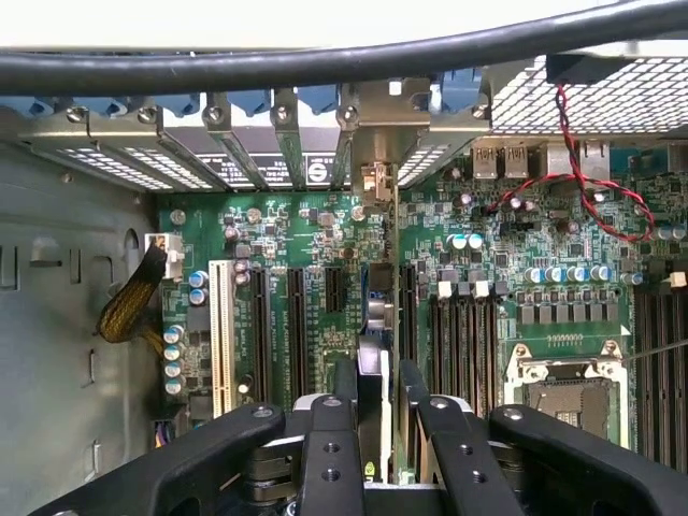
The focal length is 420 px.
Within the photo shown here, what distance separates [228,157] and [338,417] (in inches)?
4.33

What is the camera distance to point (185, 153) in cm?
15.3

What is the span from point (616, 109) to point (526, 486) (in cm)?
15.5

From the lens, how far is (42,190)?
146 mm

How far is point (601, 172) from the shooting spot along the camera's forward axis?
8.58 inches

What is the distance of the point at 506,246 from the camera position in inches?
9.64

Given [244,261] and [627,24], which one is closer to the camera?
[627,24]

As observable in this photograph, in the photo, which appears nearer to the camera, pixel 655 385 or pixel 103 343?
pixel 103 343

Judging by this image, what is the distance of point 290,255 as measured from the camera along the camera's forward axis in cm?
23.8

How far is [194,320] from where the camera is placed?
230 mm

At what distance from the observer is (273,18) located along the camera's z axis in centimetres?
8.6

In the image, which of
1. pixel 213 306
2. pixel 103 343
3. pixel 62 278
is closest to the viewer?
pixel 62 278

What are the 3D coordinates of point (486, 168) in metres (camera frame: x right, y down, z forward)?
(0.077, -0.051, 0.227)

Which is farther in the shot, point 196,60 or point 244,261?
point 244,261

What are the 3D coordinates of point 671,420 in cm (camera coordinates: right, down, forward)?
(19.6, 9.5, 25.0)

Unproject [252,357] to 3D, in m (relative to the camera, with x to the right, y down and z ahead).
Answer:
(-0.051, 0.053, 0.236)

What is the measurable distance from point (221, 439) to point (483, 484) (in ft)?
0.179

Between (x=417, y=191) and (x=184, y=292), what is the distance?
0.142 metres

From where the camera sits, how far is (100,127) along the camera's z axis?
124mm

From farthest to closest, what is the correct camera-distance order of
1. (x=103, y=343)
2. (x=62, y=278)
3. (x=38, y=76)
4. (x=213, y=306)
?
(x=213, y=306) → (x=103, y=343) → (x=62, y=278) → (x=38, y=76)

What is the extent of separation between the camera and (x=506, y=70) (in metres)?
0.123

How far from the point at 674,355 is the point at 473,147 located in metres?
0.175

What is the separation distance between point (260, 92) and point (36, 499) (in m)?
0.152
